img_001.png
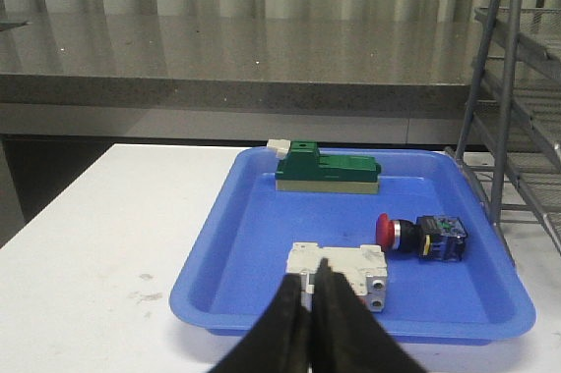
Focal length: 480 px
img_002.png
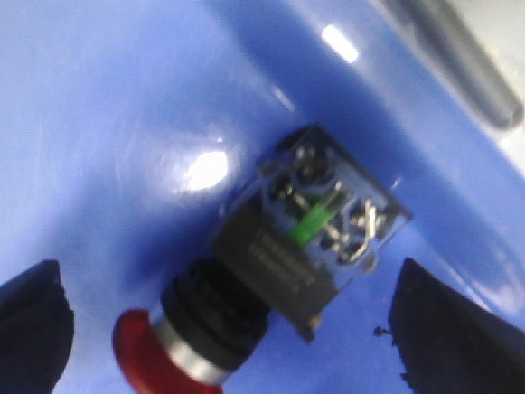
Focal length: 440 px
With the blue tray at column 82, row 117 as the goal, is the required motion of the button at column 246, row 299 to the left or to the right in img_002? left
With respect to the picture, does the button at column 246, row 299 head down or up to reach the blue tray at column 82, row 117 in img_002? up
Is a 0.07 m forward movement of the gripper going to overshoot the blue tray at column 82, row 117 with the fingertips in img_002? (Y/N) Y
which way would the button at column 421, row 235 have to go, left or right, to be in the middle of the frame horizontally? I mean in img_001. left
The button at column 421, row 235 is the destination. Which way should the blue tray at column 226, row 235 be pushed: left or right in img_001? right
